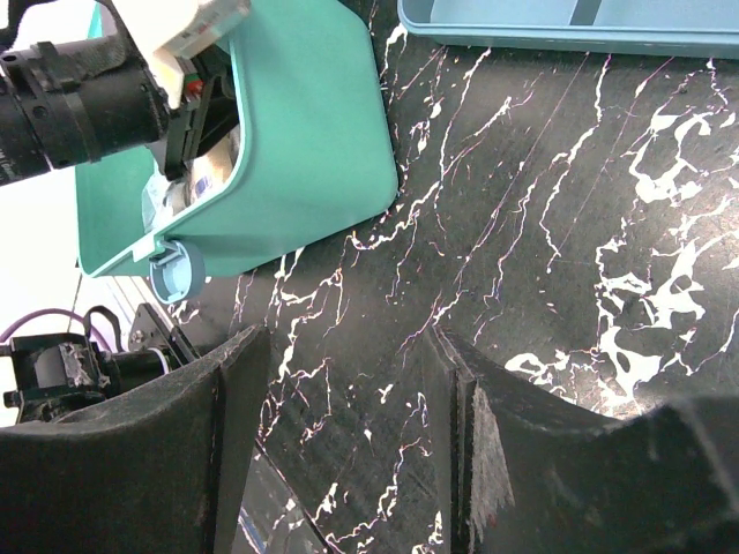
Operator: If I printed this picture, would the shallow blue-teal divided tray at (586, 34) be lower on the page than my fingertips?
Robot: No.
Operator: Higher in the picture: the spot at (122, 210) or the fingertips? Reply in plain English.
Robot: The spot at (122, 210) is higher in the picture.
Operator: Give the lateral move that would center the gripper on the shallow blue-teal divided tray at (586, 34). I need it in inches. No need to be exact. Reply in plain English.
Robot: For the fingers to line up with the shallow blue-teal divided tray at (586, 34), the hand should shift 4 inches right.
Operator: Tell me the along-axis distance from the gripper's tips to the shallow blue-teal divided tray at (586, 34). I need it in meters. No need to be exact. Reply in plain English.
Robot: Along the tool axis, the shallow blue-teal divided tray at (586, 34) sits beyond the tool tip by 0.13 meters.
